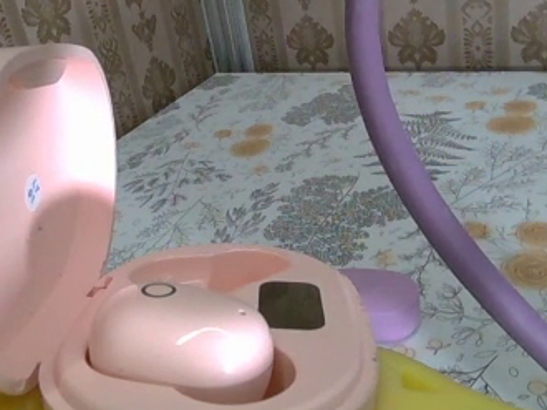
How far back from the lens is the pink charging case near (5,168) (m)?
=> 0.08 metres.
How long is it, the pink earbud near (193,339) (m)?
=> 0.02 metres.
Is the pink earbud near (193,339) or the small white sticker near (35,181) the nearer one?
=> The pink earbud.
